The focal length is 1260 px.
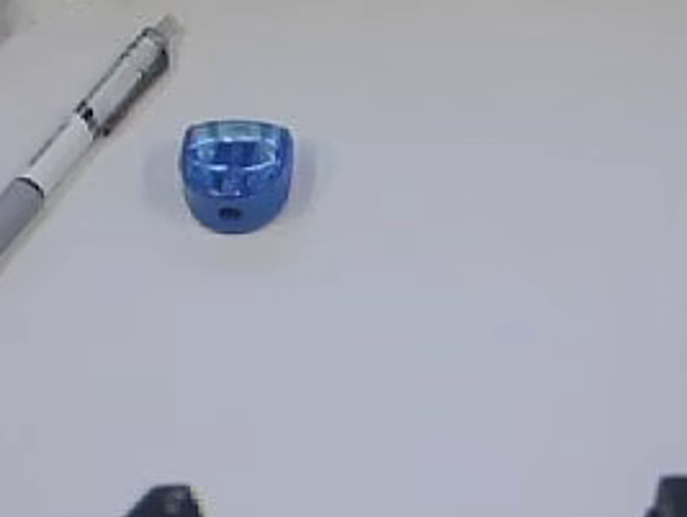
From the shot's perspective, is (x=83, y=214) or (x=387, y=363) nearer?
(x=387, y=363)

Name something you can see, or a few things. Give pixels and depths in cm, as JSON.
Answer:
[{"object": "blue sharpener", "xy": [238, 176], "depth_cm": 41.9}]

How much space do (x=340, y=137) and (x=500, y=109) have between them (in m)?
0.060

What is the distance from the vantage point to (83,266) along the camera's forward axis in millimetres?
422

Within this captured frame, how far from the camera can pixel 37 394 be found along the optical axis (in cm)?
39.2

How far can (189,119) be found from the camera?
1.519 ft

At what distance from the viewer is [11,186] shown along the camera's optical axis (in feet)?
1.417

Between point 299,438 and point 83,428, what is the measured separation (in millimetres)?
65

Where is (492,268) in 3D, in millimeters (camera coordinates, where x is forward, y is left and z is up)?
(414, -49, -3)

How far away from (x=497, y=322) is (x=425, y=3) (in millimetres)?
156

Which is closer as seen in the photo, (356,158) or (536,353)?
(536,353)

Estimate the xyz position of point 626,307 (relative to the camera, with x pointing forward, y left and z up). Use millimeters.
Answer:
(401, -91, -16)

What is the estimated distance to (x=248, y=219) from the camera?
0.424 meters

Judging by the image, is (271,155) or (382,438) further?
(271,155)

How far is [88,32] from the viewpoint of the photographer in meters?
0.493

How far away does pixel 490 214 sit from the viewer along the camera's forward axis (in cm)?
42.8

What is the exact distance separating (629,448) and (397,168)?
0.433 feet

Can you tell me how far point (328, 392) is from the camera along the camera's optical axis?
0.387 meters
